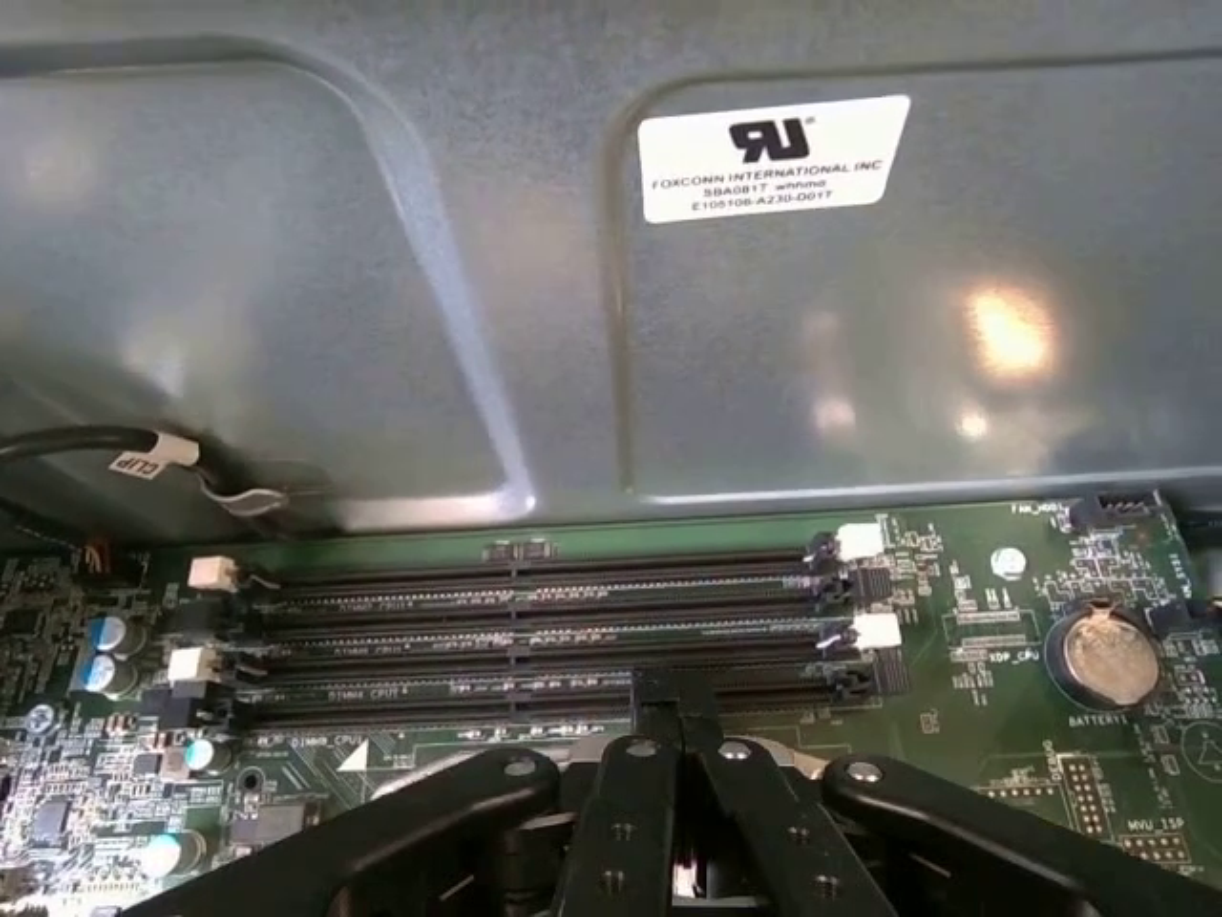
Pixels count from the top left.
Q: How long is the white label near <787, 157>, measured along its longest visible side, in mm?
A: 30mm
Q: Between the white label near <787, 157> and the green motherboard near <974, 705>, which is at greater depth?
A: the green motherboard
